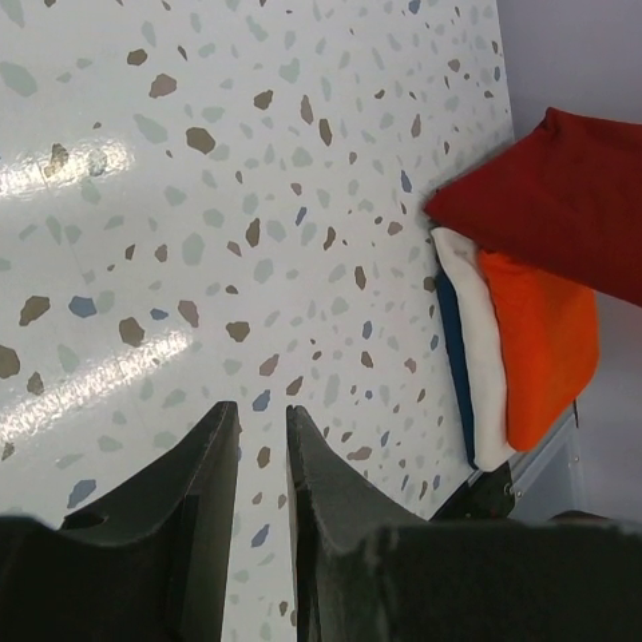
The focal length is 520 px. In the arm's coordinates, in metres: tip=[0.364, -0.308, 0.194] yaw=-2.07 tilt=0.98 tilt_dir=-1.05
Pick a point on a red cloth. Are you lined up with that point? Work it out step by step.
Red cloth: at (597, 201)
Going straight down, the gripper lands at: (69, 353)
Error right in the picture ≈ 0.401 m
Error up in the picture ≈ 0.115 m
Picture right, in the arm's axes = (cos(yaw), sin(yaw)) = (cos(-2.07), sin(-2.07)) = (-0.479, -0.878)
Picture up, in the arm's axes = (-sin(yaw), cos(yaw)) = (0.878, -0.479)
Move = error right × picture right + error up × picture up = 0.401 × (-0.479, -0.878) + 0.115 × (0.878, -0.479) = (-0.091, -0.407) m
New position = tip + move = (0.364, -0.308) + (-0.091, -0.407) = (0.273, -0.715) m
Distance to move = √((-0.091)² + (-0.407)²) = 0.417 m
Lined up (within 0.02 m)? 0.417 ≥ 0.02, so no
